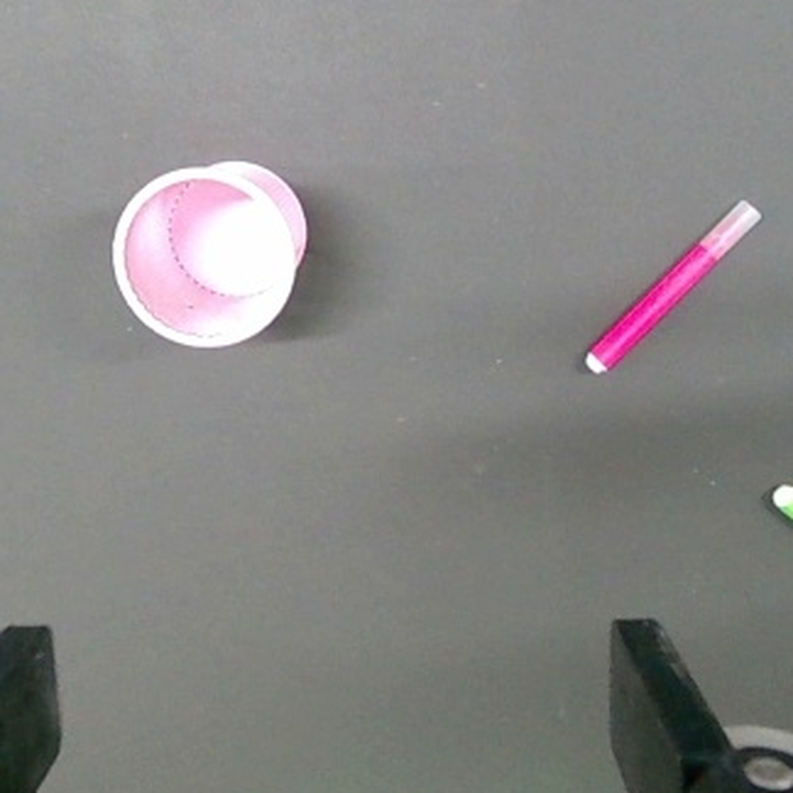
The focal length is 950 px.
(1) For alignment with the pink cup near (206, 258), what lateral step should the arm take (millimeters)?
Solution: left 102mm
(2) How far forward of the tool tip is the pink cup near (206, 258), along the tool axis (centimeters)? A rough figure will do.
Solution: 40cm
